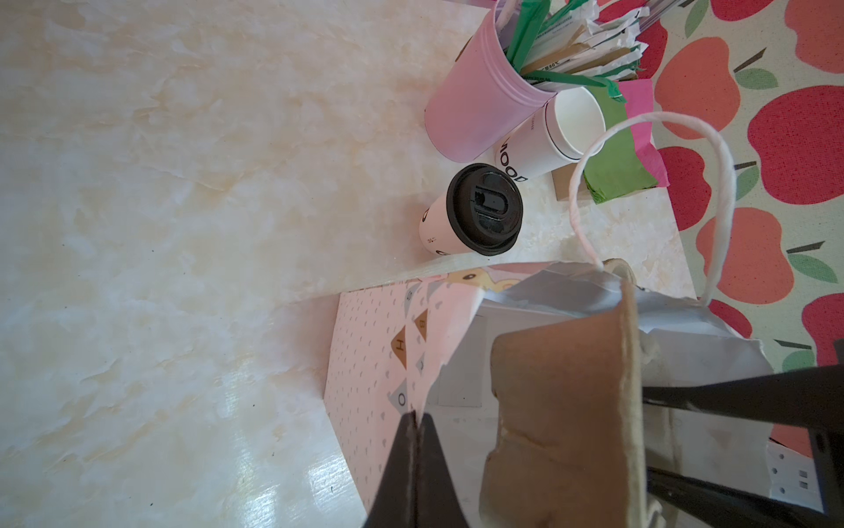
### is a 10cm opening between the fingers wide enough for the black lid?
yes

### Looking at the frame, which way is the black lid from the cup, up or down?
down

